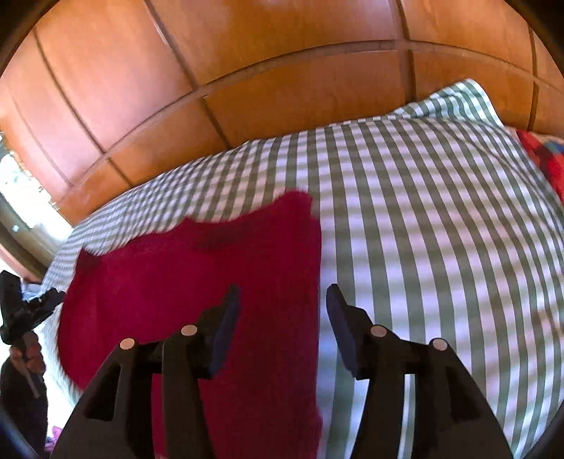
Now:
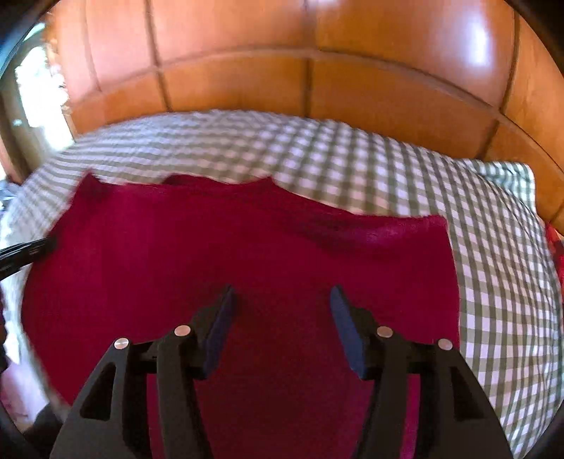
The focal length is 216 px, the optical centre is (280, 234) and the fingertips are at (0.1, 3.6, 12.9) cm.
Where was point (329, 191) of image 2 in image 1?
[235, 203]
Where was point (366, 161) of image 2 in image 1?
[268, 164]
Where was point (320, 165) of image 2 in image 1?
[230, 184]
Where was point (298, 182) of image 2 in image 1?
[214, 207]
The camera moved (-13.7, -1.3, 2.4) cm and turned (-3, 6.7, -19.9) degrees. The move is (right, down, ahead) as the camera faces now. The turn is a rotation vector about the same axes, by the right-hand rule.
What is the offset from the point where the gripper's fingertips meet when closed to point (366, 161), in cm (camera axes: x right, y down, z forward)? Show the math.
Same point in image 1: (268, 164)
Lens distortion: too large to triangulate
Estimated depth ≈ 27.2 cm
Right of the camera ≈ 12.0 cm
Down from the camera ≈ -10.1 cm
Offset = (right, down, depth) − fingertips = (12.0, -10.1, 27.2) − (0.1, 3.6, 12.9) = (11.9, -13.7, 14.3) cm
Between the fingers? no
